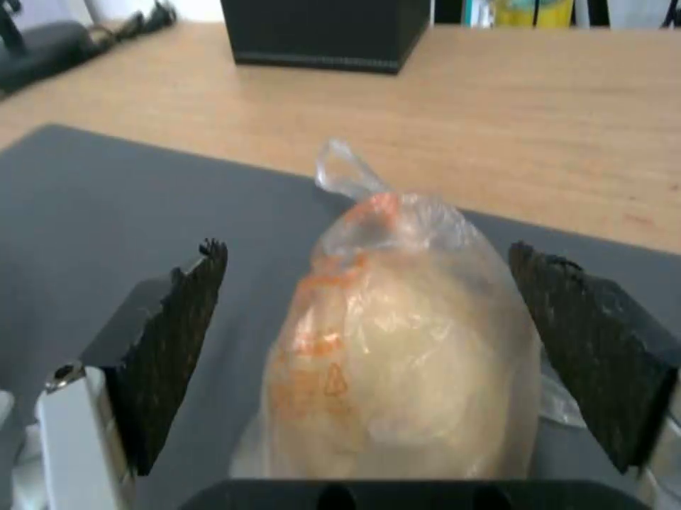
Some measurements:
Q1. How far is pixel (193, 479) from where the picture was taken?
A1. 12 cm.

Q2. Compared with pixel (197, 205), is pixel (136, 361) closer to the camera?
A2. Yes.

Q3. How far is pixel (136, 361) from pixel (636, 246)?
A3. 20 cm.

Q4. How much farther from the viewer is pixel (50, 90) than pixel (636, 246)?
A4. 26 cm.

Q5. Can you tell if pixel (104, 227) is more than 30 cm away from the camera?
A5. No.

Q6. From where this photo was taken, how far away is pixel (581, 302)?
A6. 9 cm.

